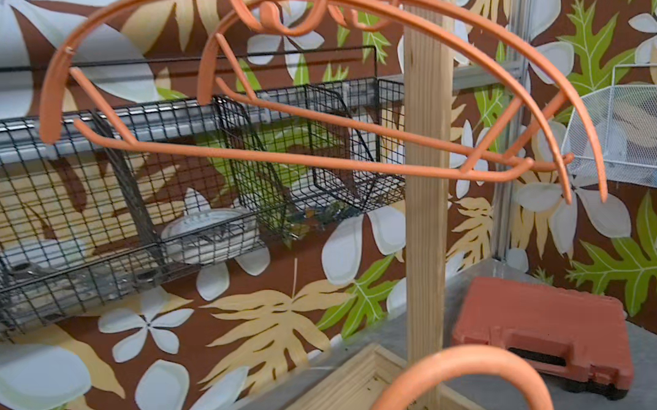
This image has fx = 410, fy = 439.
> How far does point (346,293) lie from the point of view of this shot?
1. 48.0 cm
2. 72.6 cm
2
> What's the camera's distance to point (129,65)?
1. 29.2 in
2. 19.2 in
2
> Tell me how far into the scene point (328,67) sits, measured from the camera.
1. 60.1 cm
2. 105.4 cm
1
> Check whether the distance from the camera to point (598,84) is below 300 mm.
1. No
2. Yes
1
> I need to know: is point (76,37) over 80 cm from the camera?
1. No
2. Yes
1
